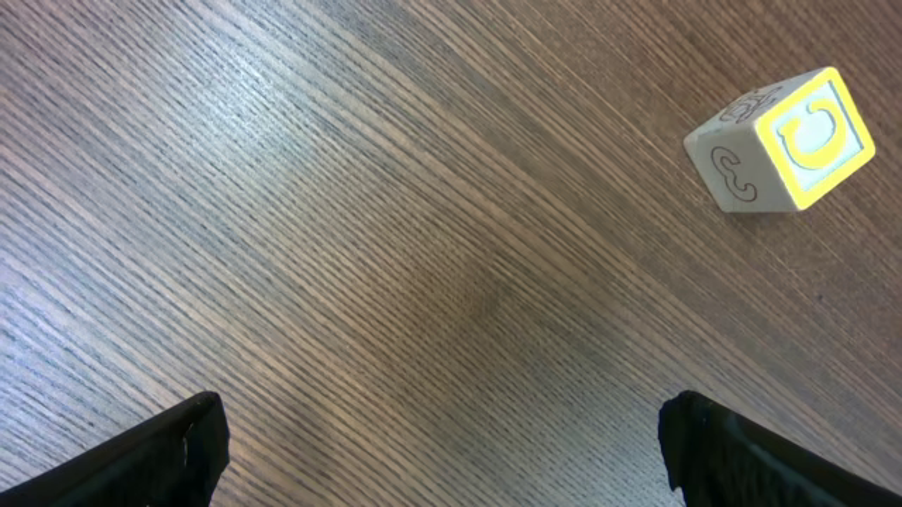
Relative to the gripper's fingertips, the cube near 784,142 is positioned 9.2 cm to the right, 4.5 cm up and 5.5 cm forward.
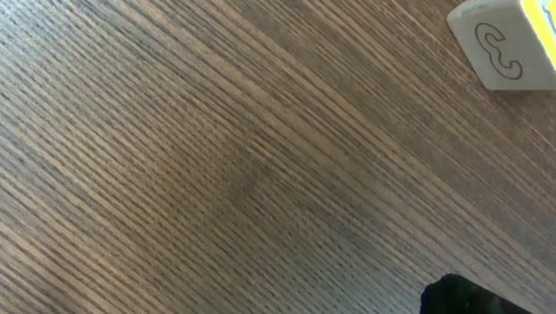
Relative to the gripper's fingertips, the cube near 549,19 is positioned 9.2 cm to the right, 4.5 cm up and 5.5 cm forward.
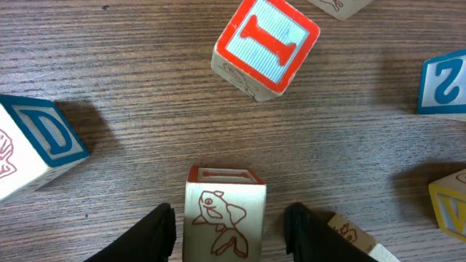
Relative to the gripper's fingertips, the small wooden cube near 226,191 is positioned 0.2 cm to the left, 1.5 cm up and 0.3 cm back.
